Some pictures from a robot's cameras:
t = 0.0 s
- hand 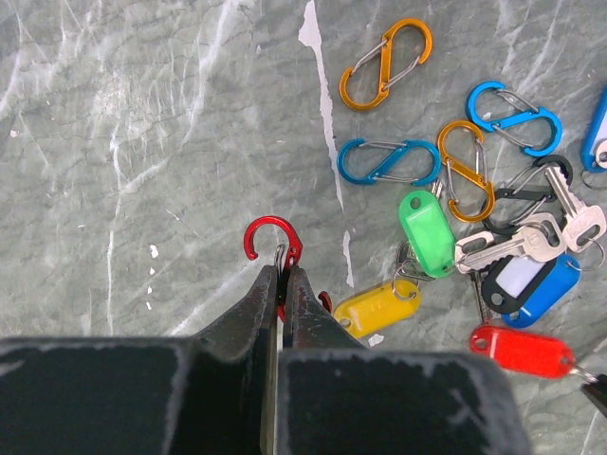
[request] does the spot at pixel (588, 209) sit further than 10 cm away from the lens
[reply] yes
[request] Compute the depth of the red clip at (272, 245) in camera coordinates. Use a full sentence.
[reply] The z-distance from the camera to the red clip at (272, 245) is 19.6 cm.
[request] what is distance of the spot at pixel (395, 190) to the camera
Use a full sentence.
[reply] The range from the camera to the spot at pixel (395, 190) is 19.1 cm.
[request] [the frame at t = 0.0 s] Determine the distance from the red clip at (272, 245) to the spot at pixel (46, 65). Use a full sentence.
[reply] The red clip at (272, 245) and the spot at pixel (46, 65) are 14.1 cm apart.
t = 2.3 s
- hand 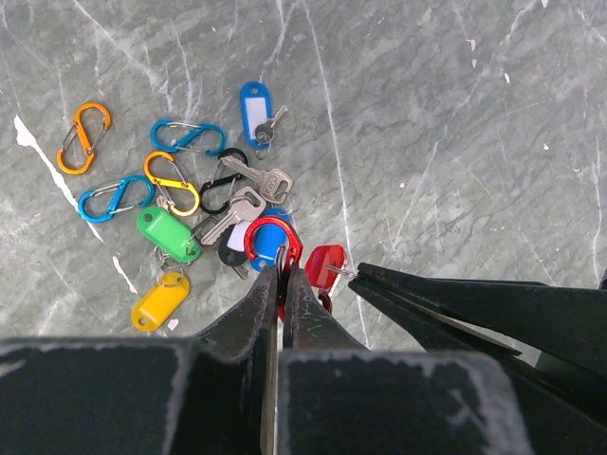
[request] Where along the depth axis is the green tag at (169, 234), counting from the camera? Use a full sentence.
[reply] The z-distance from the camera to the green tag at (169, 234) is 26.0 cm.
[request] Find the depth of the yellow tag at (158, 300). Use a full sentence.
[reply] The distance from the camera to the yellow tag at (158, 300) is 26.3 cm.
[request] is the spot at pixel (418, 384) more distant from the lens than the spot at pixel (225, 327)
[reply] no
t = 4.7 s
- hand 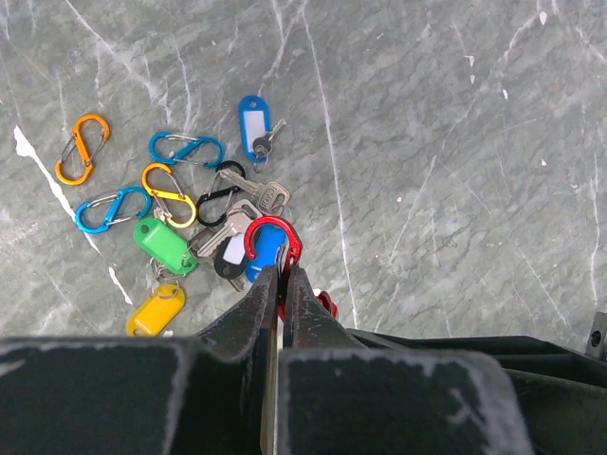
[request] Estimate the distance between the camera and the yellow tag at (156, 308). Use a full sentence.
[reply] In this image, the depth of the yellow tag at (156, 308) is roughly 26.2 cm.
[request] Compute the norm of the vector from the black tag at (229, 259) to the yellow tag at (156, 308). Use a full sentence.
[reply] The black tag at (229, 259) and the yellow tag at (156, 308) sit about 6.3 cm from each other.
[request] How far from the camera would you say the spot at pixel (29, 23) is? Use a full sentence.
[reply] Looking through the camera, the spot at pixel (29, 23) is about 25.0 cm away.
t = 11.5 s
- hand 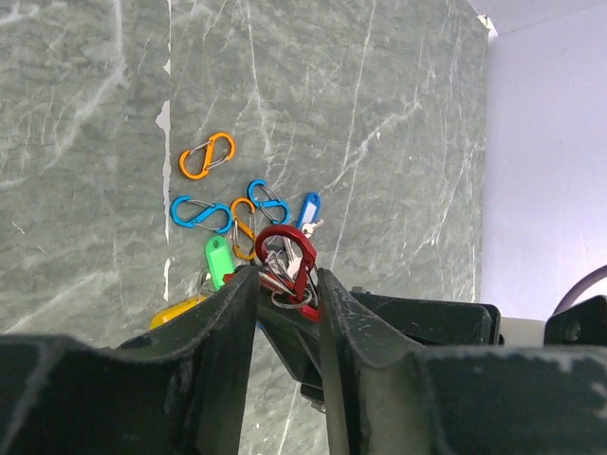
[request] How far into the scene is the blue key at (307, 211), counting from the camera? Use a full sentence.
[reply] The estimated depth of the blue key at (307, 211) from the camera is 36.0 cm.
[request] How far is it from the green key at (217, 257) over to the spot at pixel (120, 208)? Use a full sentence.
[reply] The real-world distance between the green key at (217, 257) and the spot at pixel (120, 208) is approximately 7.9 cm.
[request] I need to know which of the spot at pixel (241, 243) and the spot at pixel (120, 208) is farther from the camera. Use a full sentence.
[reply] Of the pair the spot at pixel (241, 243) and the spot at pixel (120, 208), the one farther out is the spot at pixel (241, 243).
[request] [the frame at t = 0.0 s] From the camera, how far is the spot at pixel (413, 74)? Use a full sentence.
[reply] The estimated depth of the spot at pixel (413, 74) from the camera is 18.1 cm.
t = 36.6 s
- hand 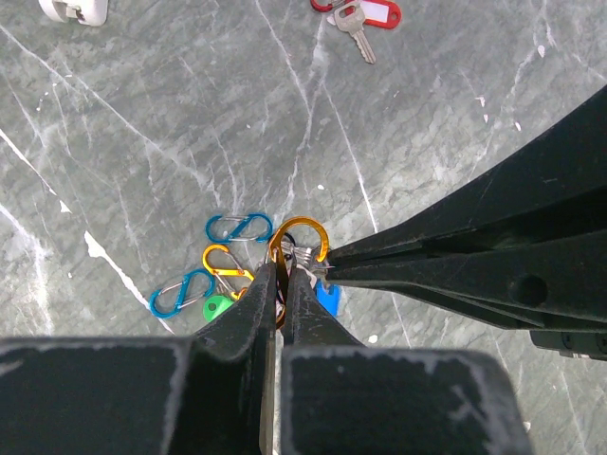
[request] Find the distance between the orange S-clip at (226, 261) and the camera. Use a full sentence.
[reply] The camera is separated from the orange S-clip at (226, 261) by 28.9 cm.
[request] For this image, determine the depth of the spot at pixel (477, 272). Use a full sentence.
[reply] The z-distance from the camera to the spot at pixel (477, 272) is 10.4 cm.
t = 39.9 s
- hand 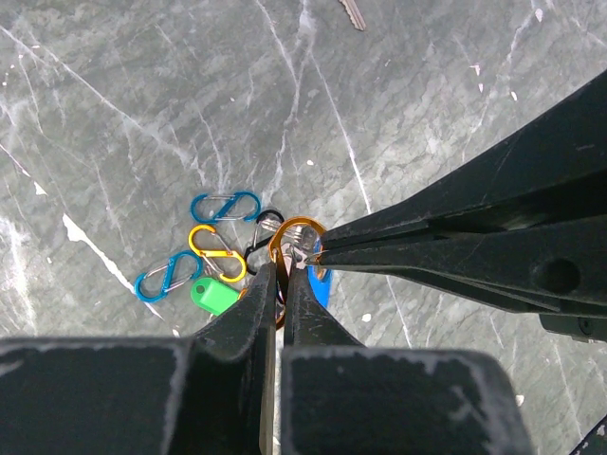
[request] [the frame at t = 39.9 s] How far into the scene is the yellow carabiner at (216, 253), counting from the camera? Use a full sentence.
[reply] From the lens, the yellow carabiner at (216, 253) is about 27.4 cm away.
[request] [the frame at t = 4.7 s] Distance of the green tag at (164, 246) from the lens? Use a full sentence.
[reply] In camera coordinates, the green tag at (164, 246) has a depth of 26.1 cm.
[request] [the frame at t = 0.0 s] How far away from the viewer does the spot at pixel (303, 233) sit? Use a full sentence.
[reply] Looking through the camera, the spot at pixel (303, 233) is about 19.5 cm away.
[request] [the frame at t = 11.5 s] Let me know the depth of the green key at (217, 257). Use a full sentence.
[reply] The green key at (217, 257) is at a depth of 29.0 cm.
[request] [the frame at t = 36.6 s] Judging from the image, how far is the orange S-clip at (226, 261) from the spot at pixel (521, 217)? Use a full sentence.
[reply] The segment joining the orange S-clip at (226, 261) and the spot at pixel (521, 217) has a length of 22.8 cm.
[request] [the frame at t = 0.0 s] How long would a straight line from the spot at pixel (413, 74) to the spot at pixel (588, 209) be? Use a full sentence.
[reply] As the crow flies, the spot at pixel (413, 74) to the spot at pixel (588, 209) is 11.5 cm.
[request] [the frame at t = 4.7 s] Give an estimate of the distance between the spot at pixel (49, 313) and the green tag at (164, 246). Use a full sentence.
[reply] In the real scene, the spot at pixel (49, 313) and the green tag at (164, 246) are separated by 9.1 cm, point to point.
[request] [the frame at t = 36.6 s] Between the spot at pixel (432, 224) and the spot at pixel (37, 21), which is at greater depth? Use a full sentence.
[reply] Comparing how far the spot at pixel (432, 224) and the spot at pixel (37, 21) are from the camera, the farther is the spot at pixel (37, 21).
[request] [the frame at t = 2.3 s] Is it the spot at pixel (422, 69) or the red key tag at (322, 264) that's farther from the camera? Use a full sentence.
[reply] Measured from the camera, the farther of the spot at pixel (422, 69) and the red key tag at (322, 264) is the spot at pixel (422, 69).
